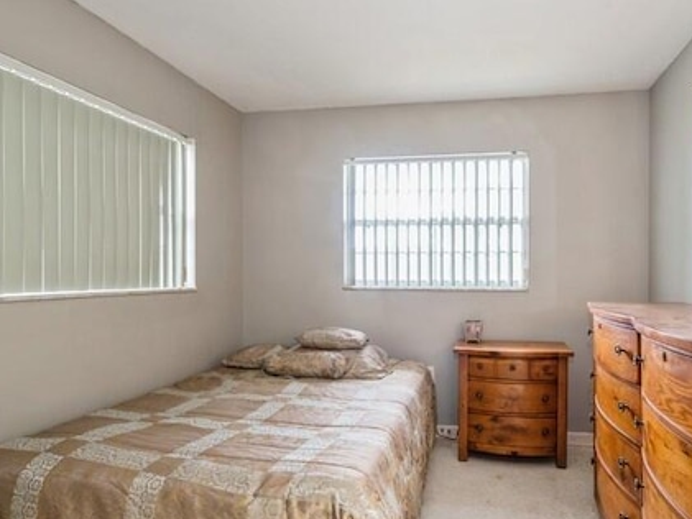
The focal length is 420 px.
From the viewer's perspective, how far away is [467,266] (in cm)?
319

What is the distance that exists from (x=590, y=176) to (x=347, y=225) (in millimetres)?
1878

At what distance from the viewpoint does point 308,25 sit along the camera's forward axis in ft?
7.75

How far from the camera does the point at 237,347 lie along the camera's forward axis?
361 centimetres

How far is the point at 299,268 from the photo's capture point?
11.7ft

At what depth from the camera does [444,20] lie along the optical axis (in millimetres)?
2196

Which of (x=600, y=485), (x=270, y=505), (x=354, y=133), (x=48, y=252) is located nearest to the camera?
(x=270, y=505)

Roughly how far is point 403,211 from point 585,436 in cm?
217

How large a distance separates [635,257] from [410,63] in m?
2.05

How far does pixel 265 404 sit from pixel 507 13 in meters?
2.36

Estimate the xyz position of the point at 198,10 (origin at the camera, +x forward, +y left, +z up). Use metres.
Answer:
(2.32, 0.70, 1.22)

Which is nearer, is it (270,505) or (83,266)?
(270,505)

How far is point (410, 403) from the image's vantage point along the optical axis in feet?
7.51

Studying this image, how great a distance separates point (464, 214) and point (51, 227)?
2.50 m

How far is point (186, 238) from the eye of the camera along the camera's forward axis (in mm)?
3140

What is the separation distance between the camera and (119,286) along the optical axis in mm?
2606

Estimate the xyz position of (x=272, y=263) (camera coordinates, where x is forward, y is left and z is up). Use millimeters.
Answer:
(3645, 578, -47)

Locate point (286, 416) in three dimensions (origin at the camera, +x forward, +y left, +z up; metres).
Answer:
(2.10, 0.27, -0.78)

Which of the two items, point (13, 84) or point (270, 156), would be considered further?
point (270, 156)

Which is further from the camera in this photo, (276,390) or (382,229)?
(382,229)

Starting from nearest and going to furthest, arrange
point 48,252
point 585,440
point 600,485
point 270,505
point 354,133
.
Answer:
point 270,505 < point 600,485 < point 48,252 < point 585,440 < point 354,133

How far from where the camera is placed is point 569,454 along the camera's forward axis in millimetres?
2672

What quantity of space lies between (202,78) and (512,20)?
2049mm
